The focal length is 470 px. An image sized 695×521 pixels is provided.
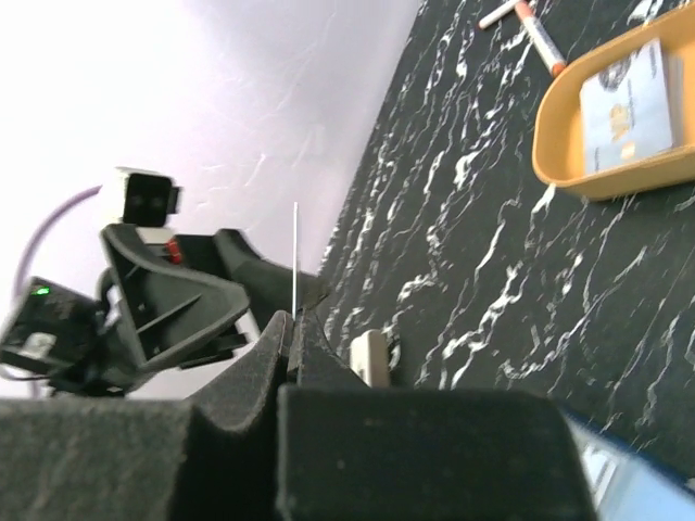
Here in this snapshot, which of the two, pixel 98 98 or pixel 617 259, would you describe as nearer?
pixel 617 259

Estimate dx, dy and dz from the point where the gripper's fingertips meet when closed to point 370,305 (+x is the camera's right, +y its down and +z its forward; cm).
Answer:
(4.6, 3.8, 45.4)

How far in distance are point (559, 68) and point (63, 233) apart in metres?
0.653

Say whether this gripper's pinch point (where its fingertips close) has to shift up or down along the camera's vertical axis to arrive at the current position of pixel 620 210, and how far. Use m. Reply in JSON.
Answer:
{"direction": "up", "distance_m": 0.055}

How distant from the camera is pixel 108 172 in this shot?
0.654 m

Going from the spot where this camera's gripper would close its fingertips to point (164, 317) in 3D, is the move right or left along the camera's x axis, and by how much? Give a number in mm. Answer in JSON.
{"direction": "left", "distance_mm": 91}

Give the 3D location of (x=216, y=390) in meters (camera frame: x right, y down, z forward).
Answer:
(-0.023, 0.023, 0.081)

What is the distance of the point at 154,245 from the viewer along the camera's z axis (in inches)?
13.18

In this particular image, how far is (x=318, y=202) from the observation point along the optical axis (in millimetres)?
791

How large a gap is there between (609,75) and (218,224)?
1.830ft

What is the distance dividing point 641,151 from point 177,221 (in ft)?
1.973

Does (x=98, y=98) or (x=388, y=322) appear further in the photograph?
(x=98, y=98)

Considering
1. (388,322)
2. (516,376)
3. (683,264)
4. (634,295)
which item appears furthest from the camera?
(388,322)

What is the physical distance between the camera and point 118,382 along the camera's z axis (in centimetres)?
35.6

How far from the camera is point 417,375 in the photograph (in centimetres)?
48.8

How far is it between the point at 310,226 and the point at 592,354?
534 mm

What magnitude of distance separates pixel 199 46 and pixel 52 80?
0.199 metres

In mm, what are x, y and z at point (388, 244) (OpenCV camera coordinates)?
(51, -20, 607)

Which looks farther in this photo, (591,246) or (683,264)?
(591,246)

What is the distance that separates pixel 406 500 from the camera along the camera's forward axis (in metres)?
0.029

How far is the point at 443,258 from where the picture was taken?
504 millimetres

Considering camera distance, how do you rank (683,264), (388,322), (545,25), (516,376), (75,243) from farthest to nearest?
(75,243)
(388,322)
(545,25)
(516,376)
(683,264)

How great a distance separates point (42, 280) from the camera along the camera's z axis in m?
0.329

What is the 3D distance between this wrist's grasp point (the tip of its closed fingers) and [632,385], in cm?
25.9

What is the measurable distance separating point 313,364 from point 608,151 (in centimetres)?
31.8

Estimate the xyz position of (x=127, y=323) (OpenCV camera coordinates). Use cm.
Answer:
(-13.4, 3.9, 27.7)

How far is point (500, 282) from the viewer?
0.425 metres
